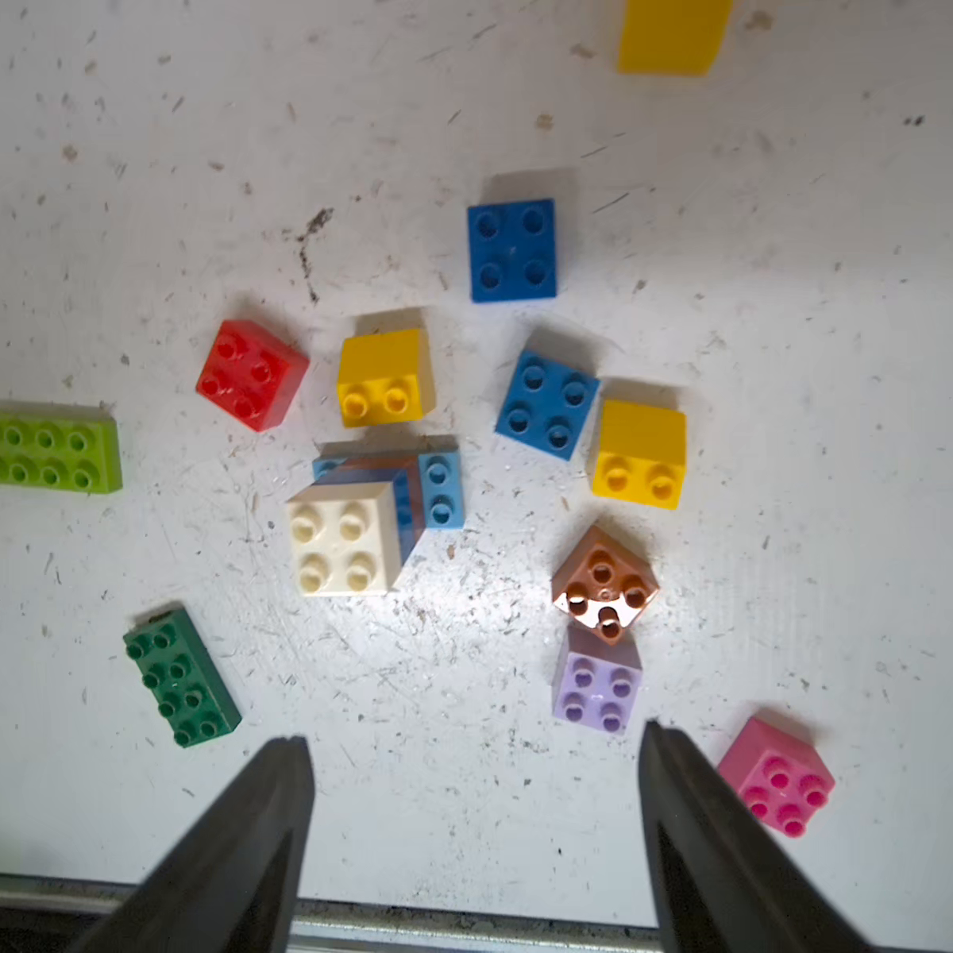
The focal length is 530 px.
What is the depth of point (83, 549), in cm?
26.3
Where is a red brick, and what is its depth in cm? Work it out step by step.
Location: (251, 376)
Edges: (232, 416), (271, 332)
Size in pixels = √((271 - 232)² + (416 - 332)²) = 93 px
Actual size ≈ 3.6 cm
Depth = focal length · actual size / size in pixels = 530 · 3.6 / 93 = 20.5 cm
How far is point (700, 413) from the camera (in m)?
0.218
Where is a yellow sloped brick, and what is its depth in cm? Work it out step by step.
Location: (383, 379)
Edges: (376, 333), (390, 423)
Size in pixels = √((390 - 376)² + (423 - 333)²) = 91 px
Actual size ≈ 3.5 cm
Depth = focal length · actual size / size in pixels = 530 · 3.5 / 91 = 20.4 cm
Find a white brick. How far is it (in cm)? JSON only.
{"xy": [341, 538], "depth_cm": 17.0}
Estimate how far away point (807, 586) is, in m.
0.227
